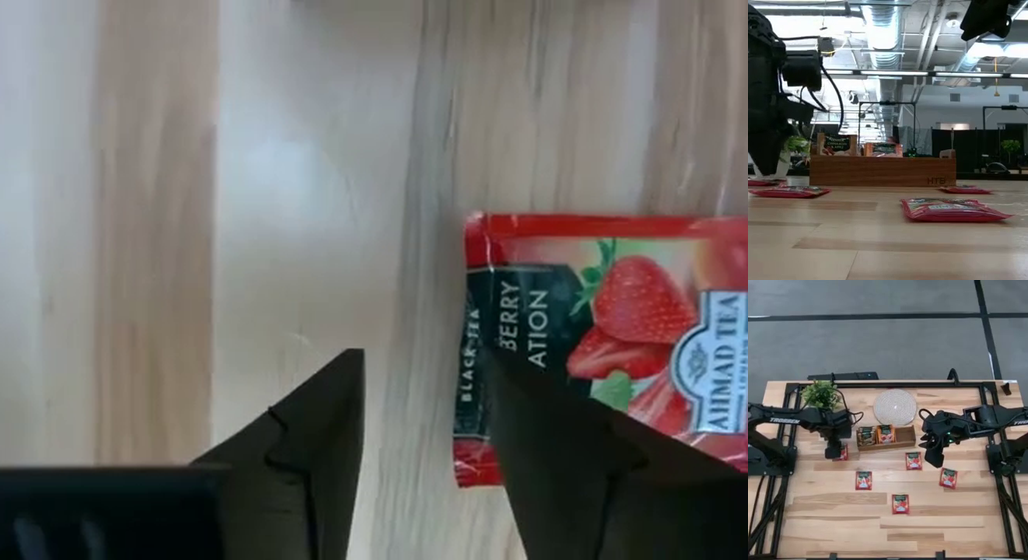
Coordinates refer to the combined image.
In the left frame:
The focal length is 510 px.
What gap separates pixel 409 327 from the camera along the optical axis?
4.59 inches

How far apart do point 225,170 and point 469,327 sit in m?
0.065

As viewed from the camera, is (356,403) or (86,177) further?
(86,177)

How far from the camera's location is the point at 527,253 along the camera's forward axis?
4.29 inches

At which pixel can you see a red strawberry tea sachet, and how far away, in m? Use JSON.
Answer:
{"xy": [628, 342], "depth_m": 0.110}

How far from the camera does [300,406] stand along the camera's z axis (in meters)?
0.077

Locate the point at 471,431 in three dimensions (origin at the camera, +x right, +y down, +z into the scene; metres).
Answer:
(0.023, 0.035, 0.116)

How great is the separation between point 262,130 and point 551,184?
2.50 inches

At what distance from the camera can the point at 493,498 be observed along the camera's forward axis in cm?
12.4

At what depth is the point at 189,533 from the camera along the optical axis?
0.036m

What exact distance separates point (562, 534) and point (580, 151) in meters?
0.075

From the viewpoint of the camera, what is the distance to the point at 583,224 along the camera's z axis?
0.108 meters

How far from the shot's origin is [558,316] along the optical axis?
0.109 metres

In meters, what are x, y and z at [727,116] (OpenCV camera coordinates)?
(0.074, -0.034, 0.103)

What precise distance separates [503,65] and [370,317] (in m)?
0.061

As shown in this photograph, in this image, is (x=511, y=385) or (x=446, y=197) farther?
(x=446, y=197)

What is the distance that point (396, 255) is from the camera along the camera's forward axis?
114 millimetres
